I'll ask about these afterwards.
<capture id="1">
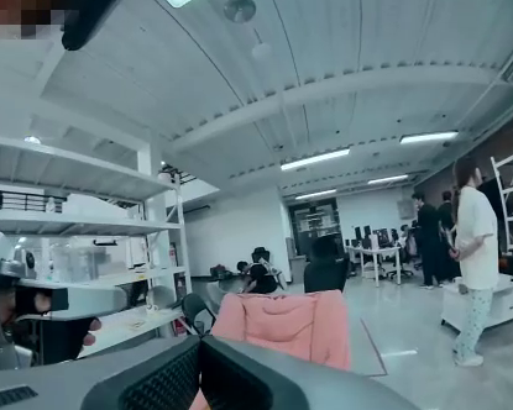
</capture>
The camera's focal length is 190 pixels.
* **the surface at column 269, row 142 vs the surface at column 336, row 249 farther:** the surface at column 269, row 142
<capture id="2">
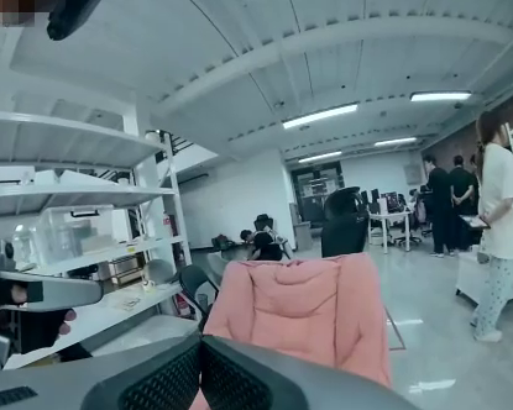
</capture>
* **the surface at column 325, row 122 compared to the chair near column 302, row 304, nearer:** the chair near column 302, row 304
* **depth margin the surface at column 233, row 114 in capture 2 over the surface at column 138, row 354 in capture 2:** 321 centimeters
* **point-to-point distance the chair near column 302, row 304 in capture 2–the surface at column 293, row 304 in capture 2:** 3 centimeters
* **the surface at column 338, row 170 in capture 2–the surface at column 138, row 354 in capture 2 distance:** 616 centimeters
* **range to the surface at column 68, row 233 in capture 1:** 98 centimeters
